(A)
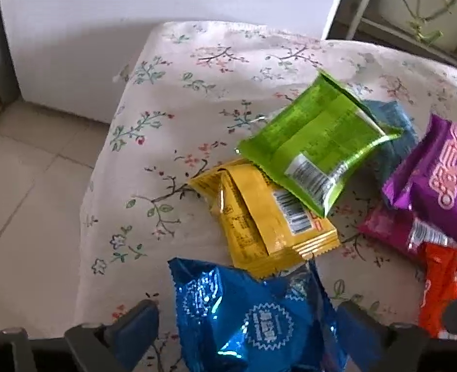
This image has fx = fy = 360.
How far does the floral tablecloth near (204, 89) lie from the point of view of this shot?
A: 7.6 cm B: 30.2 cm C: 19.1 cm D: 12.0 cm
B
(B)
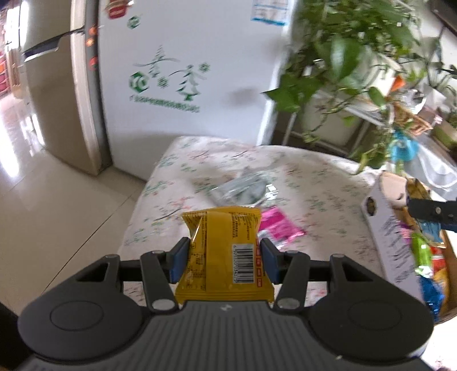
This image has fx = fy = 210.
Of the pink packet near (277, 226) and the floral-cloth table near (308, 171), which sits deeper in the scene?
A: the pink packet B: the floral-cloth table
B
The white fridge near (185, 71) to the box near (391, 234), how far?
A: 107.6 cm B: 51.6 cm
B
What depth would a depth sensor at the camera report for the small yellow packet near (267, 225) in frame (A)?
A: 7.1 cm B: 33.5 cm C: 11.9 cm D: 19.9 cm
D
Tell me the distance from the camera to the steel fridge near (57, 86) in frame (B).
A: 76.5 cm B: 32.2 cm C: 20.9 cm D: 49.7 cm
D
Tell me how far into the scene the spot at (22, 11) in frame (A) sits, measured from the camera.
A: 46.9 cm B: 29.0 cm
A
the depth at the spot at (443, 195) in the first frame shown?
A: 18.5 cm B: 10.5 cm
A
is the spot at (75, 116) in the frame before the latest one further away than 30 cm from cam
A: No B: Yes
B
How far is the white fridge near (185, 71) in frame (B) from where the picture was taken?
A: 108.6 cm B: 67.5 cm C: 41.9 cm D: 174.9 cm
C
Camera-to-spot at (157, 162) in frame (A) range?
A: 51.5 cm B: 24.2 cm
B
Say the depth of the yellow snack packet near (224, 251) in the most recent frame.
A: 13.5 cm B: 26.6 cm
A
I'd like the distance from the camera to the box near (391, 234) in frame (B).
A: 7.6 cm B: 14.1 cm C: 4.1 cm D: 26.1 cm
D
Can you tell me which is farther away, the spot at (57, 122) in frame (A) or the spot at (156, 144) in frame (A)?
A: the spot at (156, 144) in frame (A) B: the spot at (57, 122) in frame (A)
B
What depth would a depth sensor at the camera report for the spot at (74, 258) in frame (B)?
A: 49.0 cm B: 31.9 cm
A
